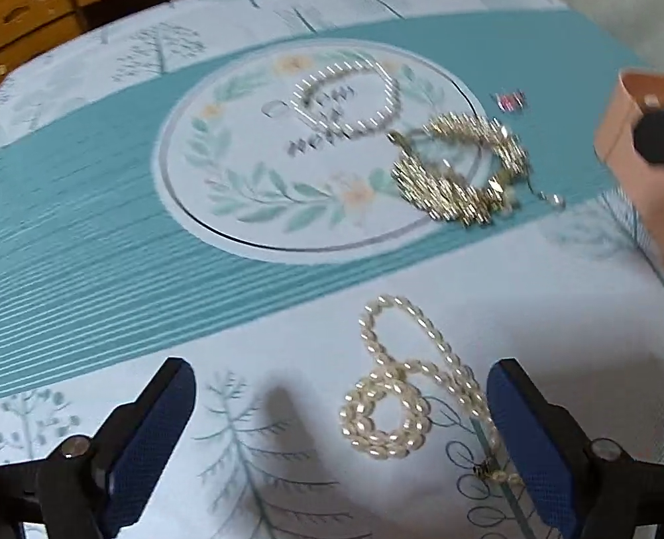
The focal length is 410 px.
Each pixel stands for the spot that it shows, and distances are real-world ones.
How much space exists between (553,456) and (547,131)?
0.213m

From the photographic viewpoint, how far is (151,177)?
0.707ft

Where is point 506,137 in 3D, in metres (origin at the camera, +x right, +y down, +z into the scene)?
(0.094, -0.070, 0.196)

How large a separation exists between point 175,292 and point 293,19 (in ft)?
0.890

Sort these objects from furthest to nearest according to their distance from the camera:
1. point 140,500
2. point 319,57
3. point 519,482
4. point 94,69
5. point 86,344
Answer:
point 94,69 → point 319,57 → point 86,344 → point 519,482 → point 140,500

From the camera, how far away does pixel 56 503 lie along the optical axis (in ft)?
0.175

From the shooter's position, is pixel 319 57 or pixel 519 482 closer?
pixel 519 482

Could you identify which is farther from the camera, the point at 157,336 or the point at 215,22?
the point at 215,22

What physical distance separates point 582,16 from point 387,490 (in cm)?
48.4

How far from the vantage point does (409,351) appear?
15.5 cm

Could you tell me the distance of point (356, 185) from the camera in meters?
0.201

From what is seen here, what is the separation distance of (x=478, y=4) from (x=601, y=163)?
23.4 centimetres

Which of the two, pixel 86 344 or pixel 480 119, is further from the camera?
pixel 480 119

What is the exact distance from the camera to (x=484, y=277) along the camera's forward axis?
17.0cm

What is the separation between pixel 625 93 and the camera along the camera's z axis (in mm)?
166

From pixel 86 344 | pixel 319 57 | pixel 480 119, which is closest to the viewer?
pixel 86 344

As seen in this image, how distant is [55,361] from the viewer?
0.159m

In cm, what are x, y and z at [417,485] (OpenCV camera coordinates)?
(3.0, 7.7, 12.9)

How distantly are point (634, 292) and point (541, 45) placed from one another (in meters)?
0.242

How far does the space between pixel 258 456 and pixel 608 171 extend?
0.241 metres

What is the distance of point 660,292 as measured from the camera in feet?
0.517

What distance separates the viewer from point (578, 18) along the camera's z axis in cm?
32.3

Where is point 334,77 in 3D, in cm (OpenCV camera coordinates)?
(0.1, -13.0, 25.4)
